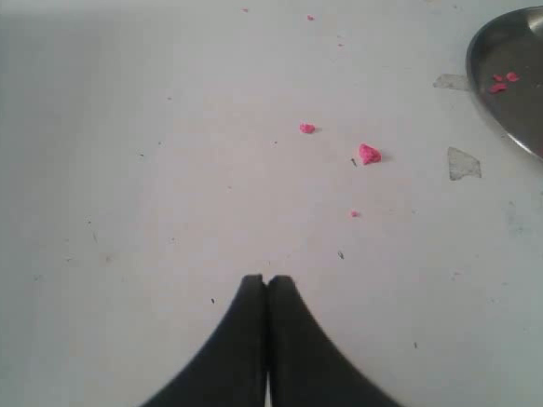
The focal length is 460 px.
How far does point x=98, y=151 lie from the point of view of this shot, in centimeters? That's 29.9 cm.
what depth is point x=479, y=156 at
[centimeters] I'd say 31.3 cm.
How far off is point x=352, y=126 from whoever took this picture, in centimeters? About 32.7 cm from the camera.
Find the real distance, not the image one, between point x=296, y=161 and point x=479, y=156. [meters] 0.123 m
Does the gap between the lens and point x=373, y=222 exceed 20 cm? Yes
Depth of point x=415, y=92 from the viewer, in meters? Depth: 0.355 m.
